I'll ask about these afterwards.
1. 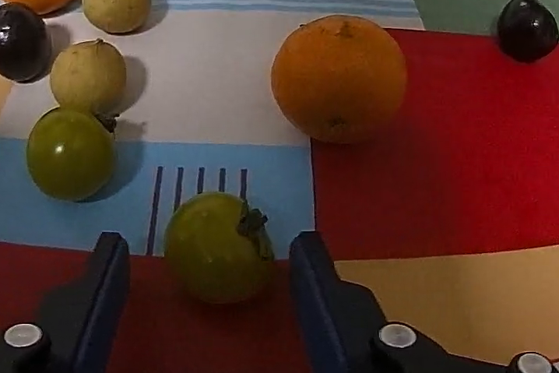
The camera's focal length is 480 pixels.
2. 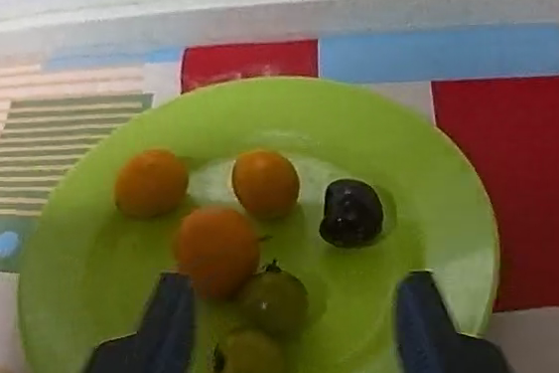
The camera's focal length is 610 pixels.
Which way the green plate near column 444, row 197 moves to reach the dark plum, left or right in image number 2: left.
